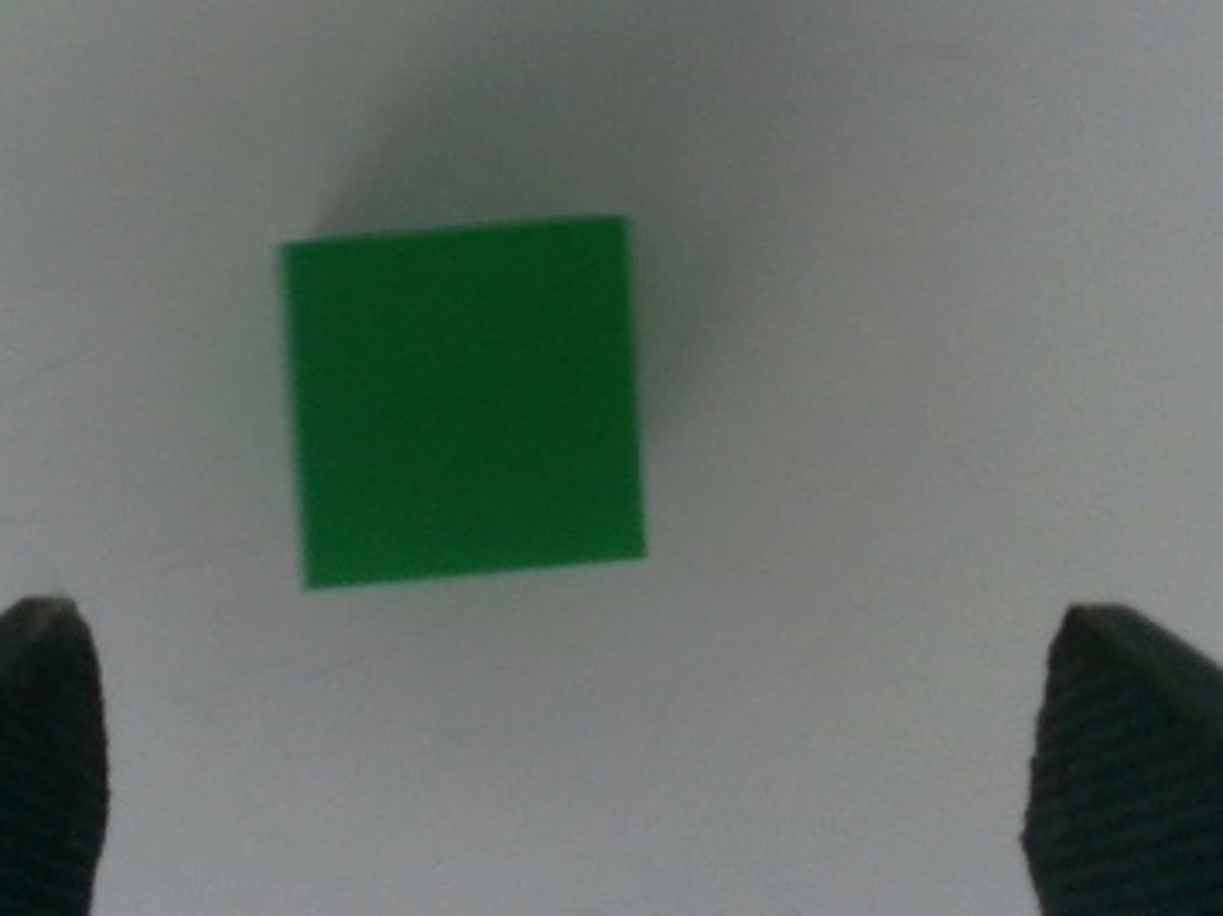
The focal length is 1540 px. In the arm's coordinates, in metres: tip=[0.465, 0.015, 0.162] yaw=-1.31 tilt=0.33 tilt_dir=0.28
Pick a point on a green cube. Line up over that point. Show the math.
Green cube: at (459, 322)
Where the gripper would land: (538, 509)
Offset right in the image ≈ -0.012 m
Offset up in the image ≈ 0.026 m
Image right, in the arm's axes = (cos(yaw), sin(yaw)) = (cos(-1.31), sin(-1.31)) = (0.258, -0.966)
Image up, in the arm's axes = (-sin(yaw), cos(yaw)) = (0.966, 0.258)
Move = offset right · image right + offset up · image up = -0.012 · (0.258, -0.966) + 0.026 · (0.966, 0.258) = (0.022, 0.018) m
New position = tip + move = (0.465, 0.015) + (0.022, 0.018) = (0.487, 0.033) m
Distance to move = √(0.022² + 0.018²) = 0.028 m
Lined up already (within 0.02 m)? 0.028 ≥ 0.02, so no
